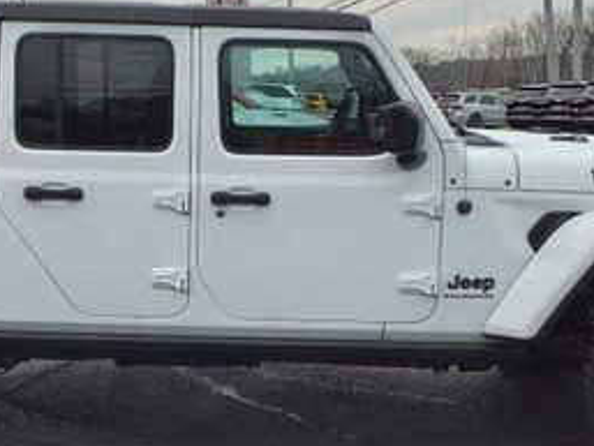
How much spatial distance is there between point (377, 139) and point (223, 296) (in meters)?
0.88

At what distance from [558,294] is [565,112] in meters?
23.6

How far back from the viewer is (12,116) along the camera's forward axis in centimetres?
445

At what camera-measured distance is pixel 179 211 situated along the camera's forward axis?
176 inches

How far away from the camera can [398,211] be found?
4514mm

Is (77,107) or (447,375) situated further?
(447,375)

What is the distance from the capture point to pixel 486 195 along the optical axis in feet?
14.9

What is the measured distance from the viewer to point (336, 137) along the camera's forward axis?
456cm

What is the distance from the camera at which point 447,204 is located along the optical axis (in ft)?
14.9

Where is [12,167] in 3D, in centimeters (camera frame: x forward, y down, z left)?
(443, -23, 115)

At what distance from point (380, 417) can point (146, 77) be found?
2072 millimetres

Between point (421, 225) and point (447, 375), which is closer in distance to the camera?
point (421, 225)

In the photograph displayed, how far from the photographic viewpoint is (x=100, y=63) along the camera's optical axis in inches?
177

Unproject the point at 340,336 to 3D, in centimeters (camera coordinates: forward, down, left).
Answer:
(457, 46, -18)

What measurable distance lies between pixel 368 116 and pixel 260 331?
973 mm

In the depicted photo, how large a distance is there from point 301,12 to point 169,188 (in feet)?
2.88

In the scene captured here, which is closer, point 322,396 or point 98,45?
point 98,45

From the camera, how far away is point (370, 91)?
4585 mm

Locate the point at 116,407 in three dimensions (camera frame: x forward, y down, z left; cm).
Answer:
(547, 92, 90)

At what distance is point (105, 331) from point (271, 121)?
110 centimetres

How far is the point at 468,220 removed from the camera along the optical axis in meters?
4.54
